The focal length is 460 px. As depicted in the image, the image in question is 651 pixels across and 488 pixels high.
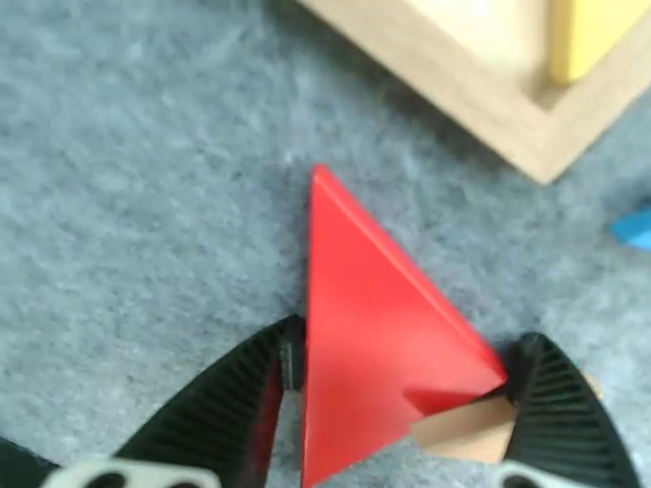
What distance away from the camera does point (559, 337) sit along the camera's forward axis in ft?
0.344

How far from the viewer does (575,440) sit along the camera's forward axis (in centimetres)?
8.1

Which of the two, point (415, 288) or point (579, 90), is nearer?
point (579, 90)

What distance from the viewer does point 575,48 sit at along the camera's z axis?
6.4 cm

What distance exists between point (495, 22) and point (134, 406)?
4.81 inches

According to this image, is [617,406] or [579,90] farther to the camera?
[617,406]

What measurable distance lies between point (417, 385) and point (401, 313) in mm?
21

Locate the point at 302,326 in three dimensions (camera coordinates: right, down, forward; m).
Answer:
(-0.008, 0.019, 0.105)

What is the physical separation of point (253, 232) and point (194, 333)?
1.32 inches

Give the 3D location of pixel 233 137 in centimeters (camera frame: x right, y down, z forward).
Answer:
(-1.8, -1.8, 7.9)

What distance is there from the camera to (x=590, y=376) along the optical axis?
0.365 feet

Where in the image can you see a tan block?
(458, 430)

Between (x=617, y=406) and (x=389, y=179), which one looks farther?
(x=617, y=406)

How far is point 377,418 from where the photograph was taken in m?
0.111

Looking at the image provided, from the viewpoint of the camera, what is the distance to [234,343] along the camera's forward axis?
109 mm

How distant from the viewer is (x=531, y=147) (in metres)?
0.071

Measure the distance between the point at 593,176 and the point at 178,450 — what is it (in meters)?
0.087

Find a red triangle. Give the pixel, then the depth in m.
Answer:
(366, 316), 0.095 m

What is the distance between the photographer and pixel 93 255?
0.095 metres
